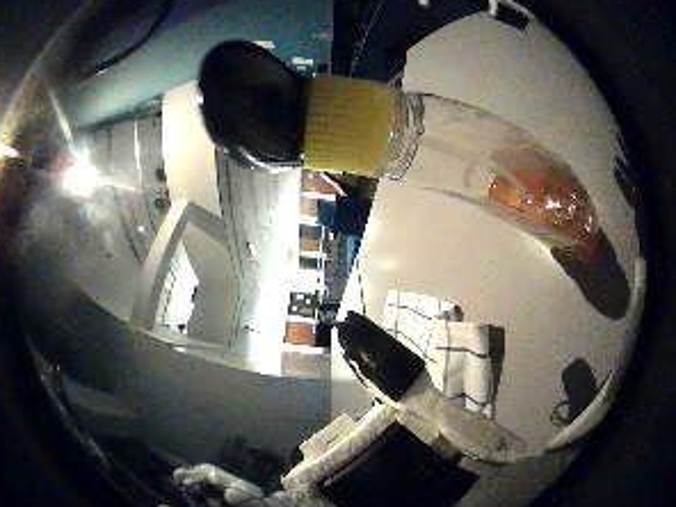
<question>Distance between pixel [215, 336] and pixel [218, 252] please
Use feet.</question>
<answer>7.4 feet.</answer>
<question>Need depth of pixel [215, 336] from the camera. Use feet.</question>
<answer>11.9 feet.</answer>
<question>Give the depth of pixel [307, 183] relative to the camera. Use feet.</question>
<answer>18.5 feet.</answer>
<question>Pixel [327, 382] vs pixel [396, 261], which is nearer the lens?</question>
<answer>Pixel [396, 261].</answer>
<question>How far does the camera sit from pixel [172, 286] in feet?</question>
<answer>12.4 feet.</answer>
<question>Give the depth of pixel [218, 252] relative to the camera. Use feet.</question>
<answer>12.2 feet.</answer>
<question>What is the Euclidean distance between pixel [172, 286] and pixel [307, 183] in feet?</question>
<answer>17.9 feet.</answer>
